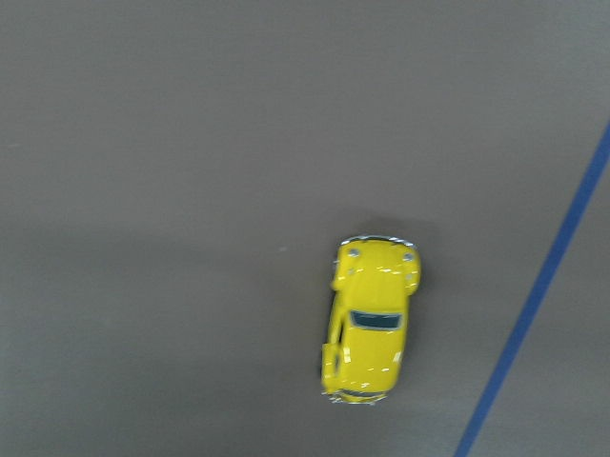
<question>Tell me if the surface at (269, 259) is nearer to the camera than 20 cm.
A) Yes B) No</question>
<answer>B)</answer>
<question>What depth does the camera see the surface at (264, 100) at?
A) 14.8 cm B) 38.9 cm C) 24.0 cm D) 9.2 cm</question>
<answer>C)</answer>
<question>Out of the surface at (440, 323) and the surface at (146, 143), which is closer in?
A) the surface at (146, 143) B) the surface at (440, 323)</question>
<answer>A)</answer>
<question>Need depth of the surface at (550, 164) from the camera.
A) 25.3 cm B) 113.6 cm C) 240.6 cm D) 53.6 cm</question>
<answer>A)</answer>
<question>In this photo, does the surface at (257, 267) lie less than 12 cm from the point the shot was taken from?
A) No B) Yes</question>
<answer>A)</answer>
